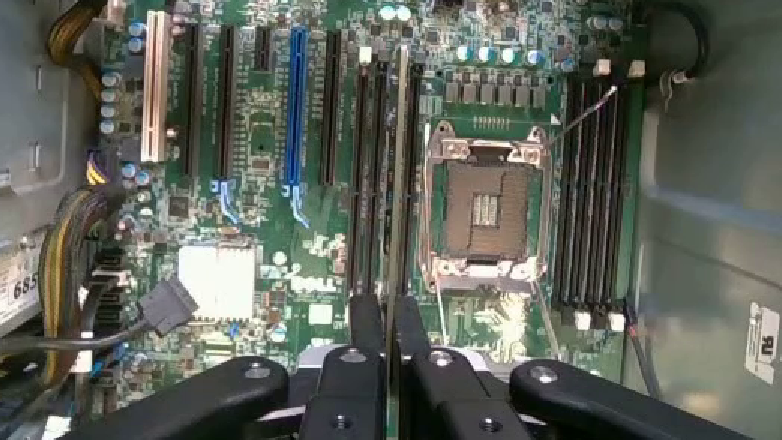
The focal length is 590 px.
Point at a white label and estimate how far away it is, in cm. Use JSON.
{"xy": [763, 320], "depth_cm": 25.0}
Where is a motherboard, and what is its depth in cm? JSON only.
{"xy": [326, 129], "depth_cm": 33.9}
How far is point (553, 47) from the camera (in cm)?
34.6
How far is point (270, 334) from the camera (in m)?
0.350
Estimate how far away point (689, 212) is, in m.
0.308
